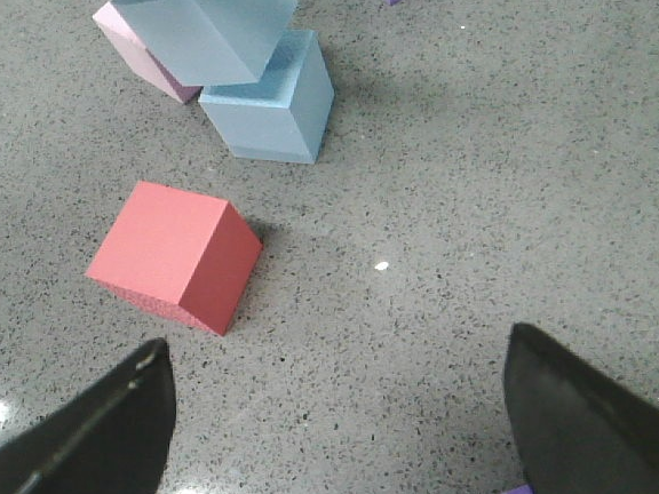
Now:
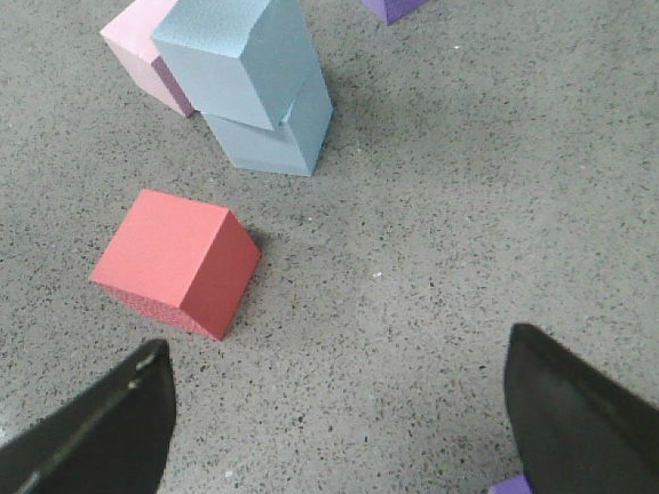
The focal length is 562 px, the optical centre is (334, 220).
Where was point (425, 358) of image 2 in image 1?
[432, 353]
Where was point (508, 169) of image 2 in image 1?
[518, 155]
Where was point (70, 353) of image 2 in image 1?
[69, 349]
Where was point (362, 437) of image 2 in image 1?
[368, 435]
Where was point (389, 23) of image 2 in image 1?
[392, 3]
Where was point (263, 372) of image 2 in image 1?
[266, 368]
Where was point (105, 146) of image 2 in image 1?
[101, 135]
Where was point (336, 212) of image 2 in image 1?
[340, 201]
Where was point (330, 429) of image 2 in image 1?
[335, 427]
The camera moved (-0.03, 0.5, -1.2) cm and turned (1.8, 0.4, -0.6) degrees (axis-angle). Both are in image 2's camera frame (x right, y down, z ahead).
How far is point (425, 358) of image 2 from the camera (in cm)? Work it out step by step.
Same point in image 1: (432, 353)
Lens distortion: small
Corrected for the turn = (432, 353) rotated by (-1.8, -0.4, 0.6) degrees = (427, 373)
Parallax in y = 373 - 358 = 15 px
Pixels from centre = 373 - 220 = 153 px
Depth = (focal length * move down - pixels from centre * move ahead) / parallax = (562 * 0.5 - 153 * (-1.2)) / 15 = (281 - (-183.6)) / 15 = 464.6 / 15 = 31.0 cm
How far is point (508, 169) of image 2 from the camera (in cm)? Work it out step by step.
Same point in image 1: (518, 155)
Lens distortion: small
Corrected for the turn = (518, 155) rotated by (-1.8, -0.4, 0.6) degrees = (514, 175)
Parallax in x = 514 - 508 = 6 px, too small to triangulate
Depth ~ 36.5 cm
